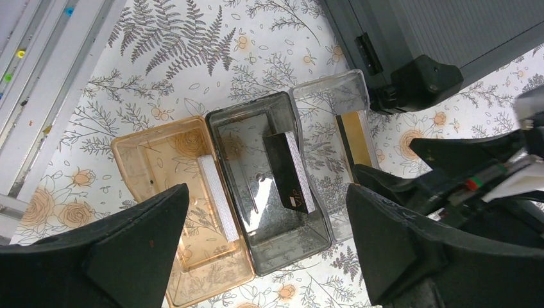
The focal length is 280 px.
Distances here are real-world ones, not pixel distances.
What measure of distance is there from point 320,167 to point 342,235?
9.2cm

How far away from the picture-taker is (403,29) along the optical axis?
244 mm

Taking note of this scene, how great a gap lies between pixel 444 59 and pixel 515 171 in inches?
5.13

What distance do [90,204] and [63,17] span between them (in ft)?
0.64

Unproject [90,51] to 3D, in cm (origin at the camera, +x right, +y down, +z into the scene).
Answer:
(-19.0, -10.9, 28.2)

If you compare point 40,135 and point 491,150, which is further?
point 40,135

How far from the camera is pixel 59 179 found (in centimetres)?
27.7

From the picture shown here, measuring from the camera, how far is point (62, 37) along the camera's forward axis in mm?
282

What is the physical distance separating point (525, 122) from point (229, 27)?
10.86 inches

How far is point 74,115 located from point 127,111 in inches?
1.99

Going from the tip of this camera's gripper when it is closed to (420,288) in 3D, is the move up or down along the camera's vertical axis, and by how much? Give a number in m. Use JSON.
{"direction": "down", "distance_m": 0.019}

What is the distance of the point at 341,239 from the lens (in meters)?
0.35

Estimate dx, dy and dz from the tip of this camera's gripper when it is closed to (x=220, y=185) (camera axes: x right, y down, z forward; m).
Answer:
(-0.047, 0.007, 0.107)

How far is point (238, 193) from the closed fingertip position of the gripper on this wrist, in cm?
17.4

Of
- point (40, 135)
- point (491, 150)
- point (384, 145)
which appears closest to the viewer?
point (491, 150)

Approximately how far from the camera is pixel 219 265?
310 mm

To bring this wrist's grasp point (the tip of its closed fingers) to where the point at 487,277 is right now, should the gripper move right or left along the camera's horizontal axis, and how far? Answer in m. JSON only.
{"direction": "right", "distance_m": 0.044}

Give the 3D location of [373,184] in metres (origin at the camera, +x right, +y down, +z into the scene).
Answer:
(0.093, 0.026, 0.256)

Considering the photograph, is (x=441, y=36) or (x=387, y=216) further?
(x=441, y=36)

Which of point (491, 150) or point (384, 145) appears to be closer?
point (491, 150)

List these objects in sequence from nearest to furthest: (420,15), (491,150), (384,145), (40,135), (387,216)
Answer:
1. (387,216)
2. (491,150)
3. (420,15)
4. (40,135)
5. (384,145)

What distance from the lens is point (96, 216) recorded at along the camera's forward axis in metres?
0.28

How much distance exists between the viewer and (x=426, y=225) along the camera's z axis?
0.289 ft

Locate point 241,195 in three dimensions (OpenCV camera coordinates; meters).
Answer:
(-0.037, 0.044, 0.318)

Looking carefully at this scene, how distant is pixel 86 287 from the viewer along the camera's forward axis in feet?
0.22

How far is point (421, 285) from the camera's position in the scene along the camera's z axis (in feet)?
0.25

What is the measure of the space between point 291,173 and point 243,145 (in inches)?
2.76
